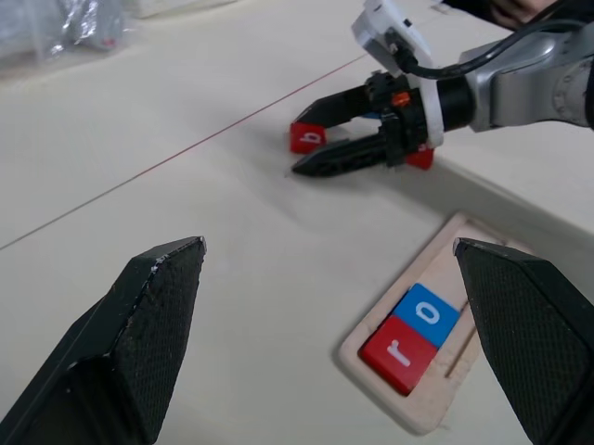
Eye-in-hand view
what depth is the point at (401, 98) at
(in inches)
9.9in
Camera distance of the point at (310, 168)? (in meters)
0.271m
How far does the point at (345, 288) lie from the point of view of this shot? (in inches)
8.4in
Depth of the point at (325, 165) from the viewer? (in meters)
0.269m
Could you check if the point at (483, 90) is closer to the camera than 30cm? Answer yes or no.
yes
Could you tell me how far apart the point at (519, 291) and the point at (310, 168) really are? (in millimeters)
209mm
